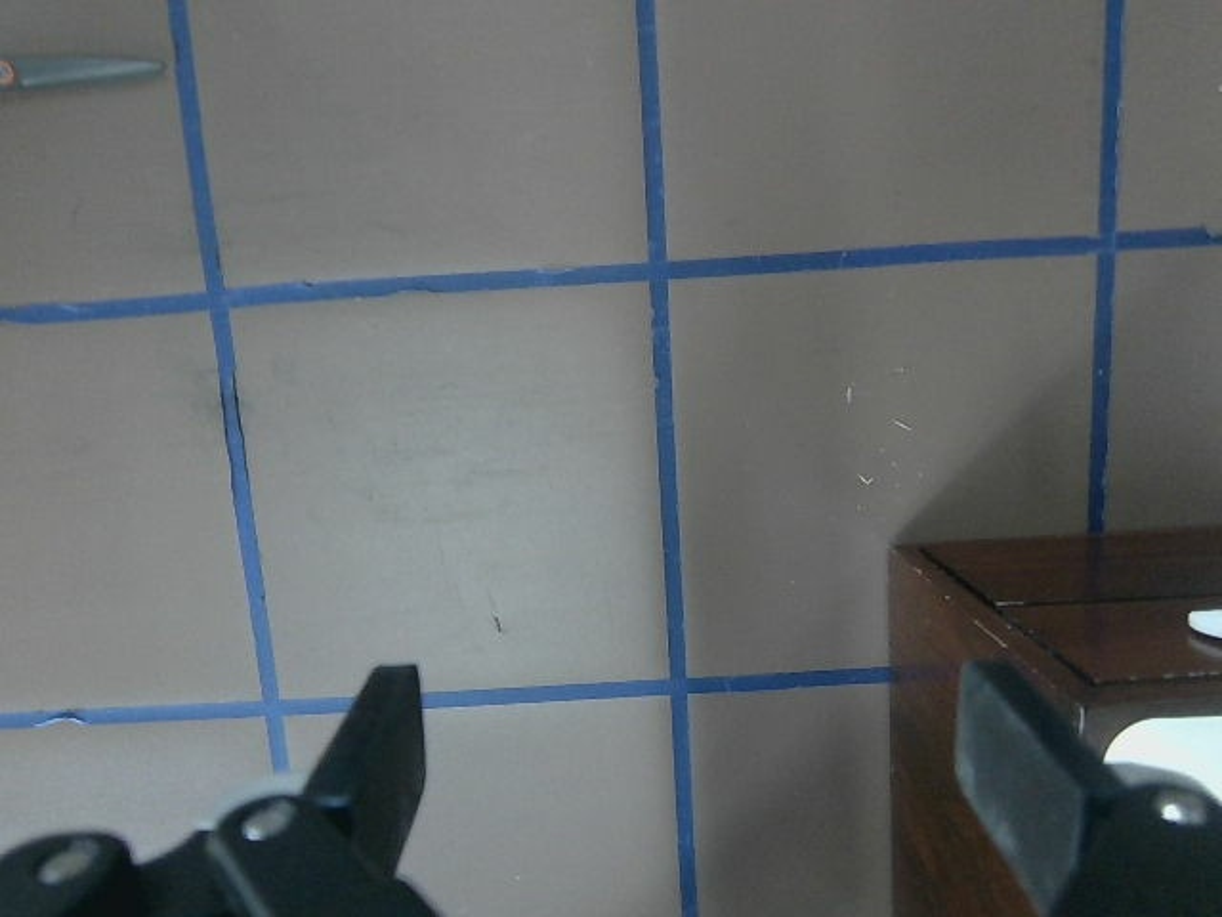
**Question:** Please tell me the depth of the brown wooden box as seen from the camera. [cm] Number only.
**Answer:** 35.7

